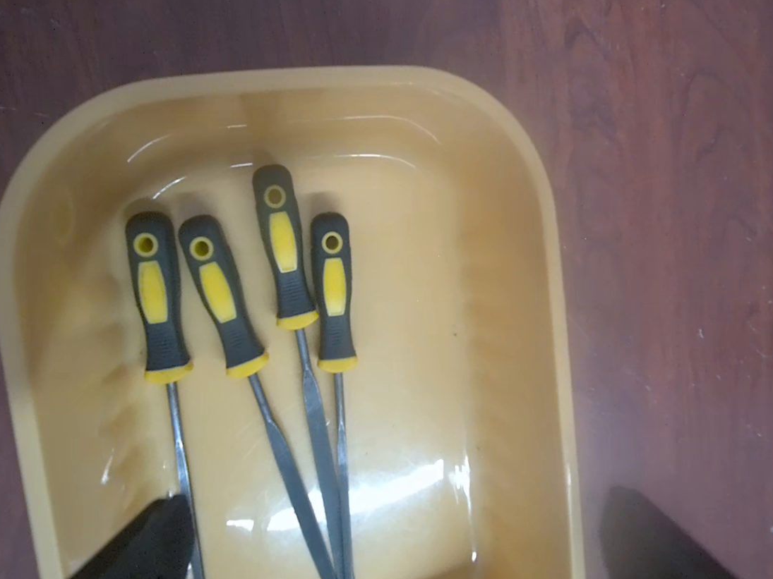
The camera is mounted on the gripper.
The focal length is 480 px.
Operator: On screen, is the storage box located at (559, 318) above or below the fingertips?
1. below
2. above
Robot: 2. above
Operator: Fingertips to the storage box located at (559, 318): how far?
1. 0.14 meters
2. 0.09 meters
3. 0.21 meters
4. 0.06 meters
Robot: 2. 0.09 meters
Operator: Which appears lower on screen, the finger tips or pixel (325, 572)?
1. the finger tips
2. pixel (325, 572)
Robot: 2. pixel (325, 572)
